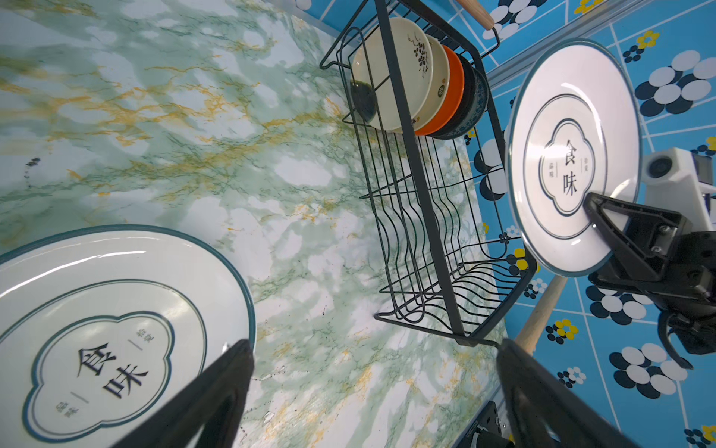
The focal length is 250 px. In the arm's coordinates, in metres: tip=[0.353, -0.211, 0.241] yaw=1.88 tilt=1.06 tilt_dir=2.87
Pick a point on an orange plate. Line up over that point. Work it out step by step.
Orange plate: at (453, 95)
Spot straight below the gripper: (219, 327)
Error right in the image ~ 0.264 m
Error up in the image ~ 0.333 m
Image right, in the arm's axes = (cos(yaw), sin(yaw)) = (cos(1.88), sin(1.88)) = (-0.304, 0.953)
Image up, in the arm's axes = (-sin(yaw), cos(yaw)) = (-0.953, -0.304)
Move = error right * image right + error up * image up = 0.264 * (-0.304, 0.953) + 0.333 * (-0.953, -0.304) = (-0.398, 0.150) m
New position = tip + move = (0.353, -0.211) + (-0.398, 0.150) = (-0.045, -0.061) m
Distance to move = sqrt((-0.398)**2 + 0.150**2) = 0.425 m
Lined up to begin with (within 0.02 m)? 0.425 >= 0.02, so no
